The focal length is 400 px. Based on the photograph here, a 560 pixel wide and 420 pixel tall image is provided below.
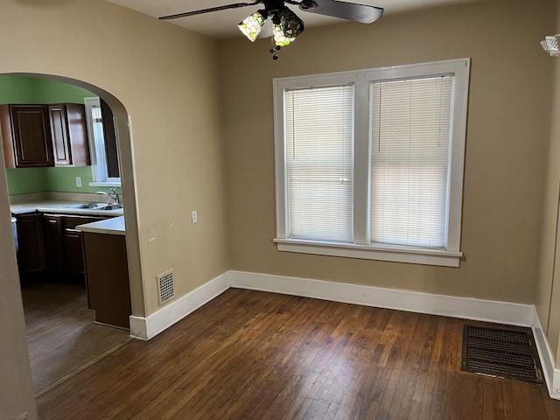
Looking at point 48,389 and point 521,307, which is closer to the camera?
point 48,389

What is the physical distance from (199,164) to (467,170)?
2.41 metres

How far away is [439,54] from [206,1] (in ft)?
6.24

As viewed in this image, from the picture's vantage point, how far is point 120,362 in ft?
9.75

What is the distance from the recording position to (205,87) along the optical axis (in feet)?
13.0

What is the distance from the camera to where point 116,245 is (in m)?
3.43

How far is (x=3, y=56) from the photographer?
7.34ft

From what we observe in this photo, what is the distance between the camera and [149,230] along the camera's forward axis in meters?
3.32

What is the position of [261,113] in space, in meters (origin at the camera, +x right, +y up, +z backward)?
(-0.19, 0.97, -4.06)

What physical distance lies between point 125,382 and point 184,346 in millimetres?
556

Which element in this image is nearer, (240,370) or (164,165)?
(240,370)

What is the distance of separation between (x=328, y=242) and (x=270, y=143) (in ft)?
3.76

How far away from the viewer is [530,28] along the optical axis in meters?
3.03

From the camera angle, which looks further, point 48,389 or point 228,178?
point 228,178

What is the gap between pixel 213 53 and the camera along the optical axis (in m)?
4.07

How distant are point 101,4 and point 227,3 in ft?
2.89

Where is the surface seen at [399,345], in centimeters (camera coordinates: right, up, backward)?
(93, -105, -314)

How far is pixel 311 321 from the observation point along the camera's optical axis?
11.8 ft

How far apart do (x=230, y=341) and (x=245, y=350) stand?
0.64ft

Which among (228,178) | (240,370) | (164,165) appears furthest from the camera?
(228,178)

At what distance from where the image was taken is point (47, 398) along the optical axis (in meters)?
2.55

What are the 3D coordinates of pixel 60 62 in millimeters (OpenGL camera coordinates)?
(-1393, 937, -2564)

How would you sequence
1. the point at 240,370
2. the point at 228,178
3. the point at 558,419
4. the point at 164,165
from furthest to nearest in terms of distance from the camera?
1. the point at 228,178
2. the point at 164,165
3. the point at 240,370
4. the point at 558,419
